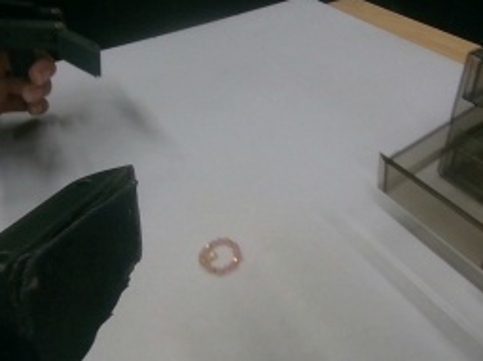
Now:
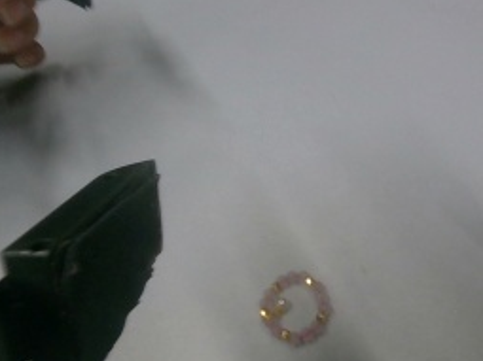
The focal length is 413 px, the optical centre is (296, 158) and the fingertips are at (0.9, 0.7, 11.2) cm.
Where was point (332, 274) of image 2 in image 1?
[245, 239]
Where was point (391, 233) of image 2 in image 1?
[282, 217]
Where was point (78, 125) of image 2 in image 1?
[73, 154]
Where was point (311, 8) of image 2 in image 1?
[243, 83]
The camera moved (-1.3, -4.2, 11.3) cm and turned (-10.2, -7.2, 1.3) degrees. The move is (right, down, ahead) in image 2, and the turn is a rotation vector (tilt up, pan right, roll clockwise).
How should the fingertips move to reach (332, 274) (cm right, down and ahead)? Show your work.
Match in image 1: (245, 239)
Lens distortion: small
With the camera's turn undone = (245, 239) rotated by (10.2, 7.2, -1.3) degrees = (299, 165)
Disparity in y = 165 - 274 = -109 px
Pixels from centre = 165 - 158 = 7 px
Depth = (focal length · move down - pixels from centre · move ahead) / disparity = (413 · (-4.2) - 7 · 11.3) / (-109) = (-1734.6 - 79.1) / (-109) = -1813.7 / (-109) = 16.6 cm
Right of the camera = (x - centre x) · depth / focal length = (332 - 296) · 16.6 / 413 = 1.4 cm
Down from the camera = (y - centre y) · depth / focal length = (274 - 158) · 16.6 / 413 = 4.7 cm
Offset = (right, down, depth) - fingertips = (1.4, 4.7, 16.6) - (0.9, 0.7, 11.2) = (0.5, 4.0, 5.4) cm
Between the fingers? no
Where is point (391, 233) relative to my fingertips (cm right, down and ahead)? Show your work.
Match in image 1: (282, 217)
Lens distortion: small
With the camera's turn undone = (282, 217) rotated by (10.2, 7.2, -1.3) degrees = (335, 143)
Disparity in y = 143 - 233 = -90 px
Pixels from centre = 143 - 158 = -15 px
Depth = (focal length · move down - pixels from centre · move ahead) / disparity = (413 · (-4.2) - (-15) · 11.3) / (-90) = (-1734.6 - (-169.5)) / (-90) = -1565.1 / (-90) = 17.4 cm
Right of the camera = (x - centre x) · depth / focal length = (391 - 296) · 17.4 / 413 = 4.0 cm
Down from the camera = (y - centre y) · depth / focal length = (233 - 158) · 17.4 / 413 = 3.2 cm
Offset = (right, down, depth) - fingertips = (4.0, 3.2, 17.4) - (0.9, 0.7, 11.2) = (3.1, 2.5, 6.2) cm
Between the fingers? no
